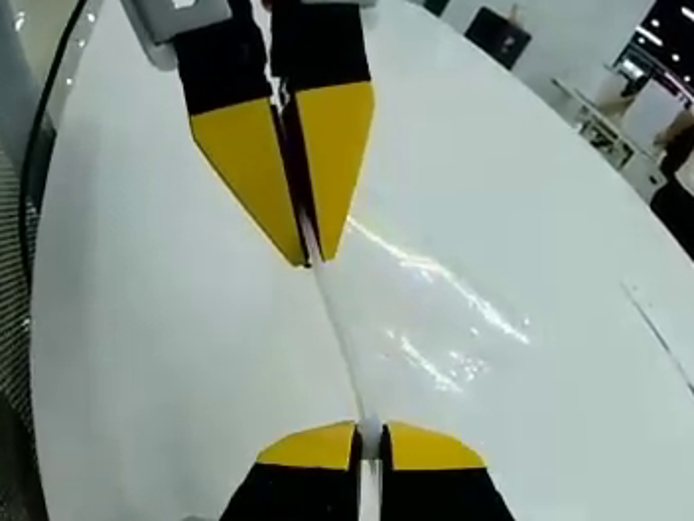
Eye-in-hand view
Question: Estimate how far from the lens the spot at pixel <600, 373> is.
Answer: 28.8 centimetres.

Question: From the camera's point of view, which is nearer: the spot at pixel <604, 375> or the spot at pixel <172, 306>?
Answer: The spot at pixel <172, 306> is nearer the lens.

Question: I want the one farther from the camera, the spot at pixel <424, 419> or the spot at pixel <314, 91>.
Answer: The spot at pixel <424, 419>, by depth.

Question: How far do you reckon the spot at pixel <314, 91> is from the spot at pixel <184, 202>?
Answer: 15.4 centimetres

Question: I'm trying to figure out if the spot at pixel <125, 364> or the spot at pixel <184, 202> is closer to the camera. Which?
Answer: The spot at pixel <125, 364>, by the look of it.

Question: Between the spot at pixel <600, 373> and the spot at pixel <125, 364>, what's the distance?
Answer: Estimated: 33.2 centimetres.

